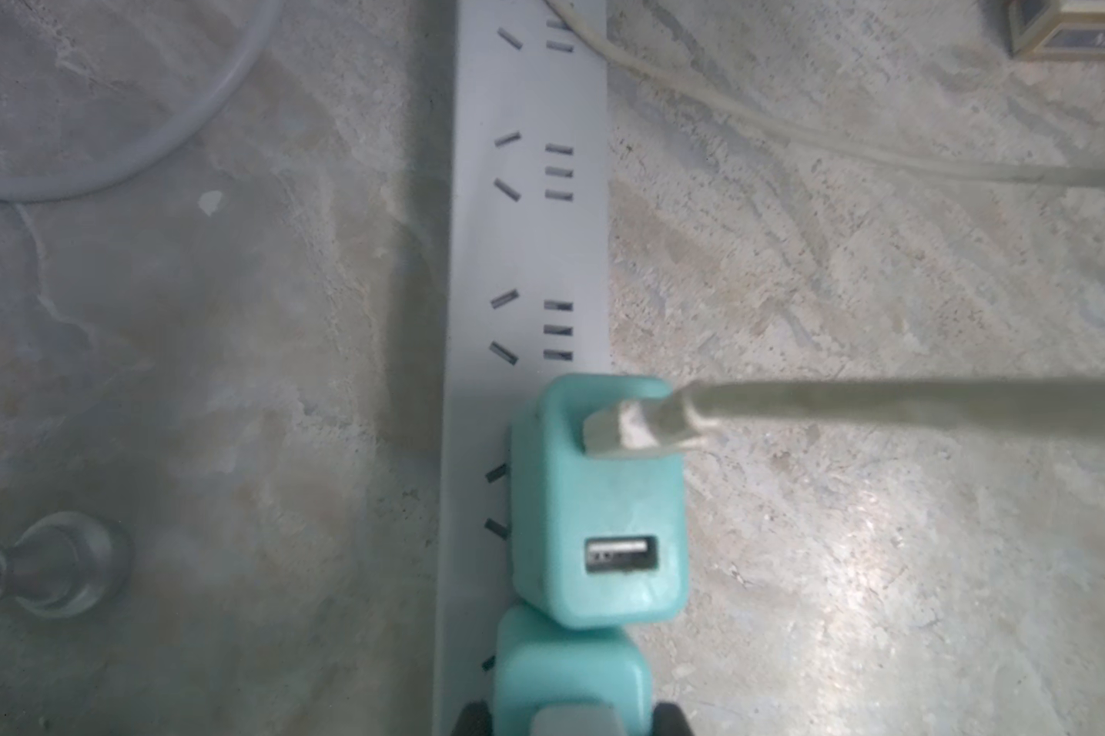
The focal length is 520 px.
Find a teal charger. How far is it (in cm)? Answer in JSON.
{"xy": [597, 520], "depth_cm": 7.6}
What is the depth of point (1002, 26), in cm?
16.4
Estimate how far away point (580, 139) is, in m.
0.13
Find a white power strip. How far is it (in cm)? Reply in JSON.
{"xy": [530, 193], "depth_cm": 12.3}
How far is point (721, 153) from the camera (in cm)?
15.6
